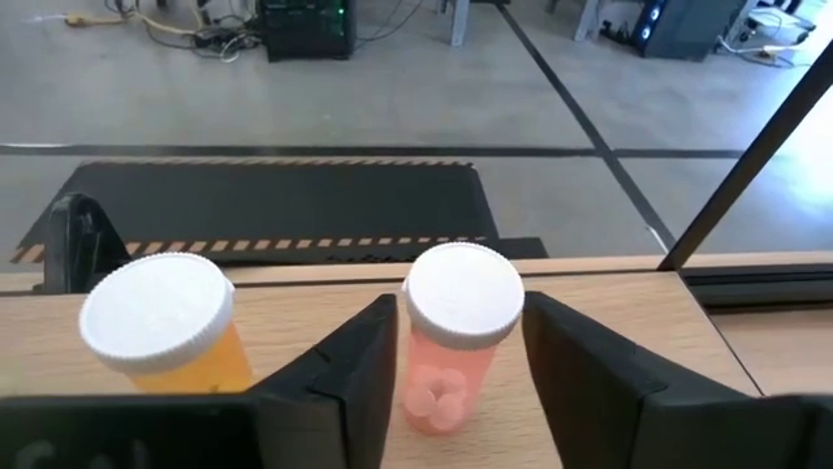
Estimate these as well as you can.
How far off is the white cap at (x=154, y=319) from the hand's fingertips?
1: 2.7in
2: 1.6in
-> 1
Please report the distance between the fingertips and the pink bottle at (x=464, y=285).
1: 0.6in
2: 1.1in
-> 1
